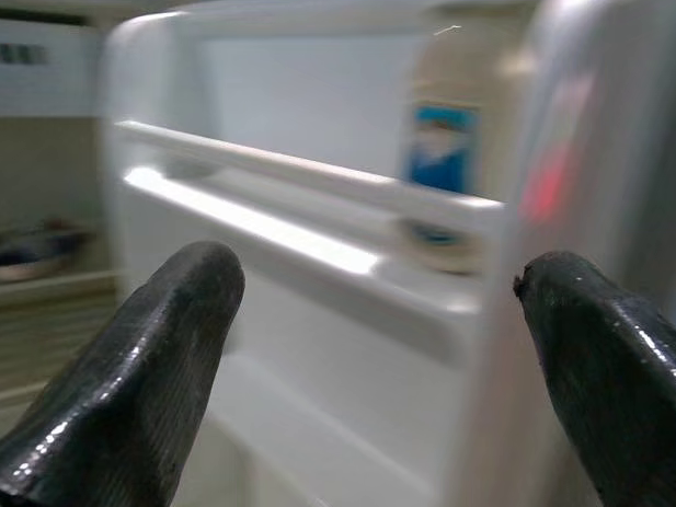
Which is closer: the spot at pixel (174, 41), the spot at pixel (520, 285)? Format: JSON
Answer:
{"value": "spot at pixel (520, 285)"}
How far away from the viewer does the spot at pixel (325, 458) sit (centimetres)? Format: JSON
Answer:
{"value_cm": 31.8}
Say how much deeper the spot at pixel (125, 81) sits than the spot at pixel (531, 30). (in centimetres) Format: JSON
Answer:
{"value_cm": 18.7}
The spot at pixel (325, 458) from the spot at pixel (170, 145), distance (centimetres)? Format: JSON
Answer:
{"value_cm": 25.1}
Compute the depth of the spot at pixel (295, 428) in camera coordinates. (in centimetres) Format: JSON
Answer:
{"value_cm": 34.3}
What's the camera's distance to the spot at pixel (170, 145) (centimetres)? Format: JSON
Answer:
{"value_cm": 31.7}
how far apart the spot at pixel (295, 428) and the spot at pixel (174, 41)
(in centimetres) Format: JSON
Answer:
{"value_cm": 32.5}
What's the spatial distance between the spot at pixel (531, 30) and the spot at pixel (125, 81) (centimetres)? Format: JSON
Answer:
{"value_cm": 30.9}
